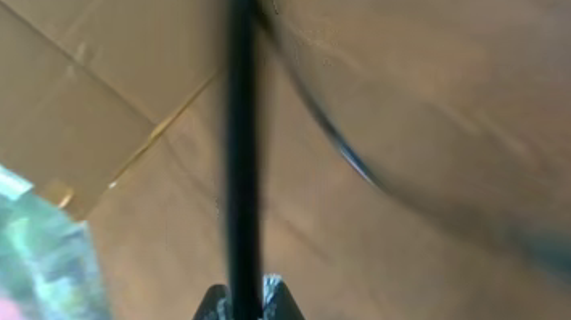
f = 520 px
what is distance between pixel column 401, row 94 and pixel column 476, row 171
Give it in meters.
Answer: 0.140 m.
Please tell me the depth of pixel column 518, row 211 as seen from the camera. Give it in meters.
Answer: 0.437 m.
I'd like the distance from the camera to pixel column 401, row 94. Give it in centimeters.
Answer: 58.3 cm.
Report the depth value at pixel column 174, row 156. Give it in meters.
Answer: 0.790 m.
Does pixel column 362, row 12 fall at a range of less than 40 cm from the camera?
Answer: No.
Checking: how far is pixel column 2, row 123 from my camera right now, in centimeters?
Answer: 73.0 cm.
